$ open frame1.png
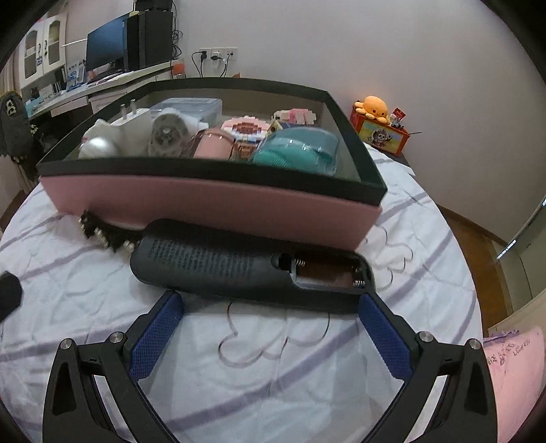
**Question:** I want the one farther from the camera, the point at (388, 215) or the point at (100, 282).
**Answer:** The point at (388, 215).

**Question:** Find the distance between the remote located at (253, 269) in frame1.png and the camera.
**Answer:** About 4.3 in.

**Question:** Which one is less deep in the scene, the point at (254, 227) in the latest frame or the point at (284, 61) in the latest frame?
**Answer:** The point at (254, 227) in the latest frame.

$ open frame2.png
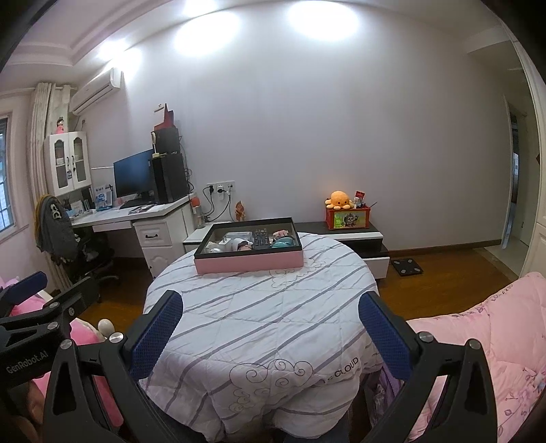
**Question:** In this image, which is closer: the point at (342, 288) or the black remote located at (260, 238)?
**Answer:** The point at (342, 288).

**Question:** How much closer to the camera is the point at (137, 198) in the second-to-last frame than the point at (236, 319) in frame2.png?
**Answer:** 10.1 in.

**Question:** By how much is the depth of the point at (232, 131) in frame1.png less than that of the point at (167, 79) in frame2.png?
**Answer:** 46.9 in.

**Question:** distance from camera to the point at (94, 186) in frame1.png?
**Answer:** About 4.1 in.

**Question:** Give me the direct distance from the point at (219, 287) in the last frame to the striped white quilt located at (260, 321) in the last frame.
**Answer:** About 6.1 in.

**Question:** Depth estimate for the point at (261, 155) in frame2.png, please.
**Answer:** About 62.2 in.

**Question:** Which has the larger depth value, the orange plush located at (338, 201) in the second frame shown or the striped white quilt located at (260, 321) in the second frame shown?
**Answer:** The orange plush.

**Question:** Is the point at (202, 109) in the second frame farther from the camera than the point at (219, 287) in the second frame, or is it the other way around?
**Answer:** The point at (202, 109) in the second frame.

